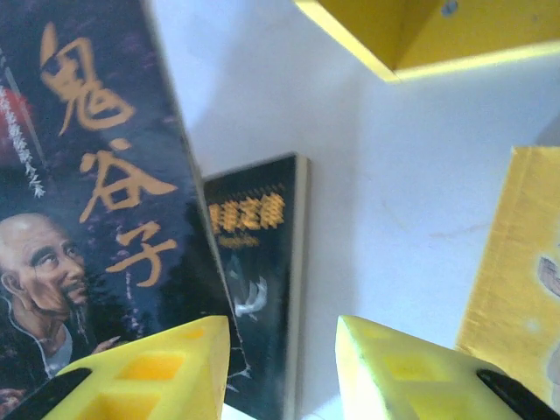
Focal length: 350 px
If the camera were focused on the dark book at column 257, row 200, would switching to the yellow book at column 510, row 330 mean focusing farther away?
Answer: no
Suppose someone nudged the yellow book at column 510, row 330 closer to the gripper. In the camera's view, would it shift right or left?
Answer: left
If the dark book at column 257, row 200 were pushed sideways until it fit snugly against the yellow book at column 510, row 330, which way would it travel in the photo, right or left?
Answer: right
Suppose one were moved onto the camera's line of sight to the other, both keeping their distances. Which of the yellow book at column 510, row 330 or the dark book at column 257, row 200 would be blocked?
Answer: the dark book
